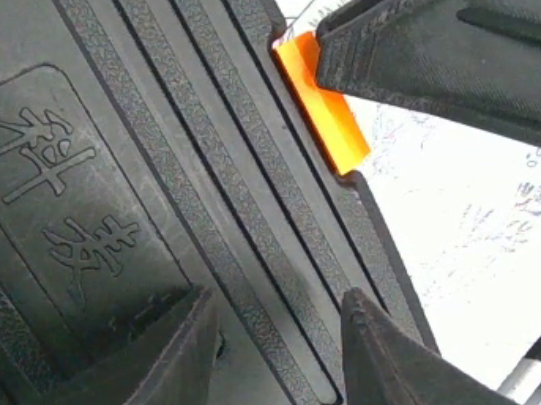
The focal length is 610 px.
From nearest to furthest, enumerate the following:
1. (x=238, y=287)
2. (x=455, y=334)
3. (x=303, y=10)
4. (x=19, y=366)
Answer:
(x=19, y=366) → (x=238, y=287) → (x=303, y=10) → (x=455, y=334)

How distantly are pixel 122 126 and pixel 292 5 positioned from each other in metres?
0.119

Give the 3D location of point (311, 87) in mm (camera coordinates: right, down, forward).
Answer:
(10, -29, 154)

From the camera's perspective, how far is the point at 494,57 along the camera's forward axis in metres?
0.141

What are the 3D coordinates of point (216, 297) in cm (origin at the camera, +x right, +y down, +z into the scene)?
(-1.3, 2.3, 14.6)

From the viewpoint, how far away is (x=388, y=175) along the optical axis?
25.1 cm

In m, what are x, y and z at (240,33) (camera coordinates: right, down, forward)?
(-0.007, -0.040, 0.149)

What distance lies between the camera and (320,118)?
156 millimetres

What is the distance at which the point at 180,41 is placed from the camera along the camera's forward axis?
142 millimetres

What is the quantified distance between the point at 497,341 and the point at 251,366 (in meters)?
0.171

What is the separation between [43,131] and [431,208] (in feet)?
0.581

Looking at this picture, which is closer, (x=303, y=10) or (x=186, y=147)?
(x=186, y=147)

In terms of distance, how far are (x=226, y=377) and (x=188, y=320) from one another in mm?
35

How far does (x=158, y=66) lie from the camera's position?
13.9 centimetres

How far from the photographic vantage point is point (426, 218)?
26.0cm

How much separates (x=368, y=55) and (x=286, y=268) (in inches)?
2.18

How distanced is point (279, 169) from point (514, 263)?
177 millimetres

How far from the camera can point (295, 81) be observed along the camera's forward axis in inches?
6.01

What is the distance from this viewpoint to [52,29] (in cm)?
12.9

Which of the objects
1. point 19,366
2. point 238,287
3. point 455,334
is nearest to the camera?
point 19,366

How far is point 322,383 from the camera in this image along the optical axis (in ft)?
0.524

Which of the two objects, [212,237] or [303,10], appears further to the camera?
[303,10]
